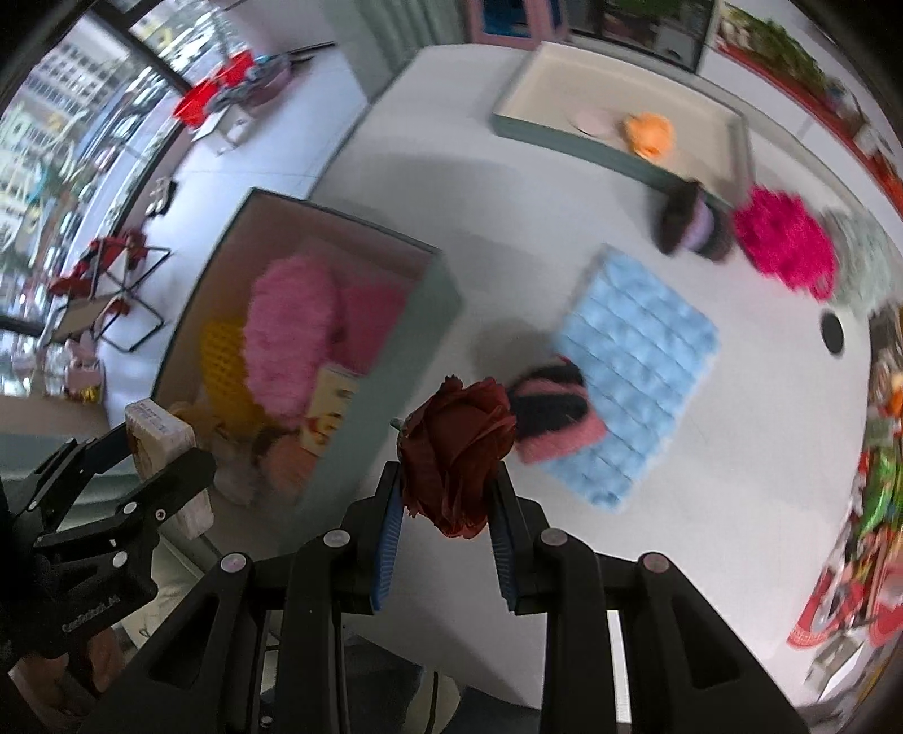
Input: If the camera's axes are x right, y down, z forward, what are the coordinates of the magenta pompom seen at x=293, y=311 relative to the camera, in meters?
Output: (-0.116, -0.057, 0.249)
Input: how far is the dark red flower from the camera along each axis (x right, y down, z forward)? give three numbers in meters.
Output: (0.003, 0.017, 0.104)
